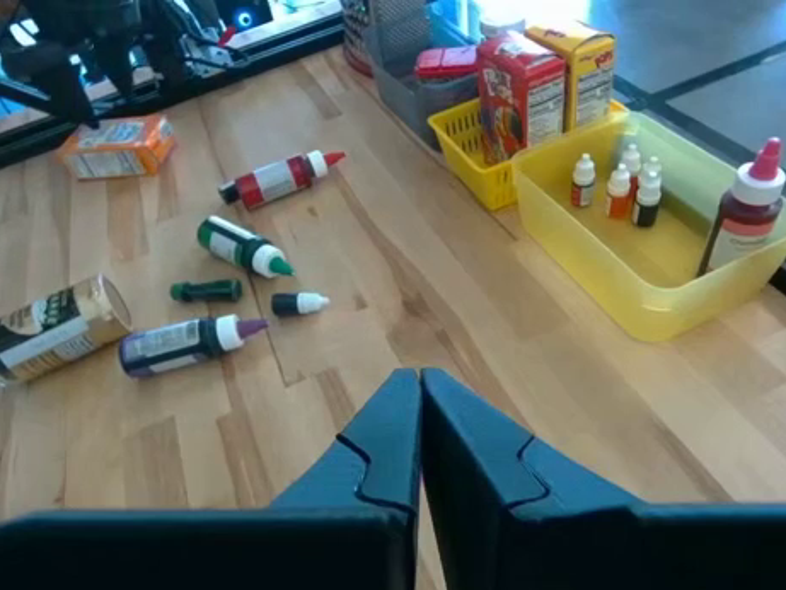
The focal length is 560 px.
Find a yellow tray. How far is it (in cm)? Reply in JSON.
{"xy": [676, 300], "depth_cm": 34.6}
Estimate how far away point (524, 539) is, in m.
0.057
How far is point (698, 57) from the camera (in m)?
2.206
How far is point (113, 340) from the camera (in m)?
0.478
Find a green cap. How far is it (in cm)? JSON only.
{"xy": [278, 265], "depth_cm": 49.0}
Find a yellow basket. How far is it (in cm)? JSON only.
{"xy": [456, 125], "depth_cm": 54.3}
